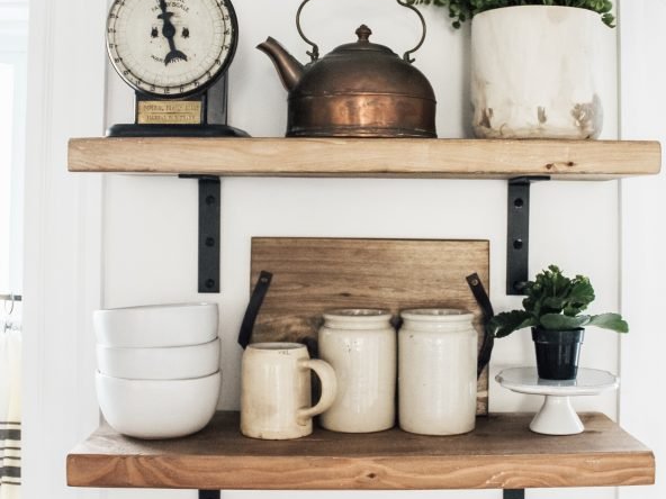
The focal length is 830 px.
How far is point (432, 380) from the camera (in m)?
1.07
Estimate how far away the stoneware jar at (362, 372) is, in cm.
107.1
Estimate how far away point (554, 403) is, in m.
1.09
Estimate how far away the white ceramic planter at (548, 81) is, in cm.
102.7
